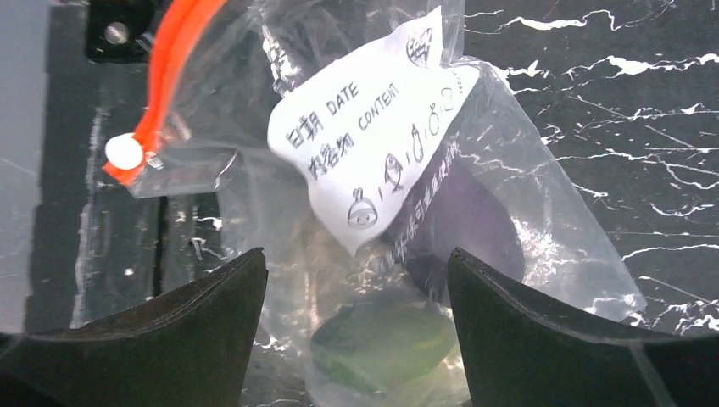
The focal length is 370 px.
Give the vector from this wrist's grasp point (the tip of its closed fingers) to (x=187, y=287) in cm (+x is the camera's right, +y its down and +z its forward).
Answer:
(-4.5, 0.3, -5.1)

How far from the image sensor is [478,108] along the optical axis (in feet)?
0.943

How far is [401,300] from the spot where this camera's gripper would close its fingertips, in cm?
14.7

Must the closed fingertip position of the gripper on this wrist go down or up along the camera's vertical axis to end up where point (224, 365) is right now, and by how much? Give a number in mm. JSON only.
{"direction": "down", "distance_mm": 26}

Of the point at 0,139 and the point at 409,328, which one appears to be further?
the point at 0,139

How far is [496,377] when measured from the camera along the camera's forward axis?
0.314ft

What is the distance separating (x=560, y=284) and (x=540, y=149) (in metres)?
0.102

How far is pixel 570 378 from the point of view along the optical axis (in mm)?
62

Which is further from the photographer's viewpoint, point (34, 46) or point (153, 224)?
point (34, 46)

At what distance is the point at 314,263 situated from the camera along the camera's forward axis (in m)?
0.291

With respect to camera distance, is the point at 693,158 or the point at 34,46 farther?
the point at 34,46

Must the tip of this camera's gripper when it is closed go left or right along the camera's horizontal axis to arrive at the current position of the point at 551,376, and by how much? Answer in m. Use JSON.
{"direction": "right", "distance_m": 0.038}

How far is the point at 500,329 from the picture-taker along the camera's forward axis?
0.093 m

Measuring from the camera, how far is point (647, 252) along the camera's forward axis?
265 millimetres

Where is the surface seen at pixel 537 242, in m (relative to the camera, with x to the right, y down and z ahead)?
(0.133, 0.027, 0.275)

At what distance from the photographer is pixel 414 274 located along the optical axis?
279 millimetres

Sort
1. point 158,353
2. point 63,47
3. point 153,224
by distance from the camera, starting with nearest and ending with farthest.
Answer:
point 158,353, point 153,224, point 63,47

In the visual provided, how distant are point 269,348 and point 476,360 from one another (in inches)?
8.81

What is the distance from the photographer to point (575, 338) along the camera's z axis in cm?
6.0

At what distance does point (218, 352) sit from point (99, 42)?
0.360 m

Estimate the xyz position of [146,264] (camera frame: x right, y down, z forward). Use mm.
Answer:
(-185, 49, 316)

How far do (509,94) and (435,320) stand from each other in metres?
0.184

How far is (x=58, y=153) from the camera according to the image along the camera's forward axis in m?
0.331

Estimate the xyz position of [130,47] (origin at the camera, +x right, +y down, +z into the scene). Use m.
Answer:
(-0.206, -0.143, 0.327)

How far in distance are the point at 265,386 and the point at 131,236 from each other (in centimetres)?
17.3

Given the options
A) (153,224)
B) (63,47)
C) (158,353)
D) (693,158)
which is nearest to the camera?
(158,353)

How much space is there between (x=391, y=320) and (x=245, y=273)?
0.184m
